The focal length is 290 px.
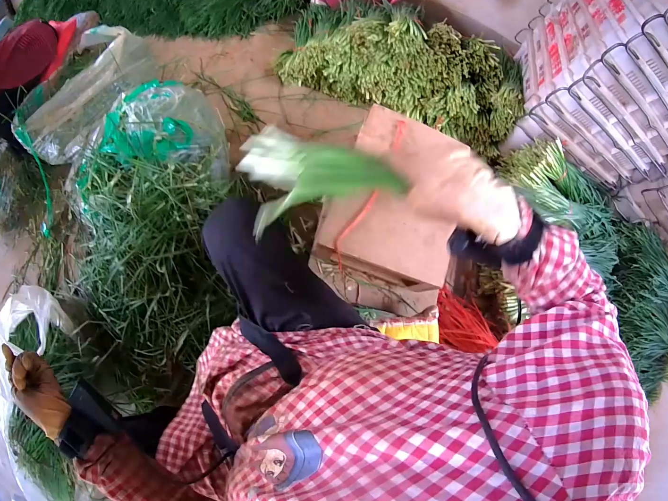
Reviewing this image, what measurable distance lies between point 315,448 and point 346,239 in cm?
39.7

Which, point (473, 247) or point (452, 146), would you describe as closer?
point (473, 247)

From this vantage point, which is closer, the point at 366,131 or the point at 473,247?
the point at 473,247

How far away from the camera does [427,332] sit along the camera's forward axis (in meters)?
0.554

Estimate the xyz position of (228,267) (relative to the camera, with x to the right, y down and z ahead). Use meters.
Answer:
(-0.149, 0.024, 0.390)

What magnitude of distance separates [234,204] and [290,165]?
0.108 meters

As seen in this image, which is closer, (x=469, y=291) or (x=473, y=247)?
(x=473, y=247)

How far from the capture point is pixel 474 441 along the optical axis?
13.6 cm

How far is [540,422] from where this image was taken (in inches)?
4.76

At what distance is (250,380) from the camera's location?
0.332 meters

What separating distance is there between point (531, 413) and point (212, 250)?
15.83 inches

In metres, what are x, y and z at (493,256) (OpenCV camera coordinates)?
(0.159, 0.006, 0.261)

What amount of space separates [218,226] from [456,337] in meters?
0.675

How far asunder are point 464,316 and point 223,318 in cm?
63.2

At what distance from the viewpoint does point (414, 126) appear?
616mm

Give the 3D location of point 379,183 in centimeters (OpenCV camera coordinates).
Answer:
(4.5, -6.8, 28.8)

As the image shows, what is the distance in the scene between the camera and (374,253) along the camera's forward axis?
560mm

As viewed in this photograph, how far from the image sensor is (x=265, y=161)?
323 mm

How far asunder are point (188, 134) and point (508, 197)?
69.9 cm

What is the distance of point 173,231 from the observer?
582mm

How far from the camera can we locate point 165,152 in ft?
1.847
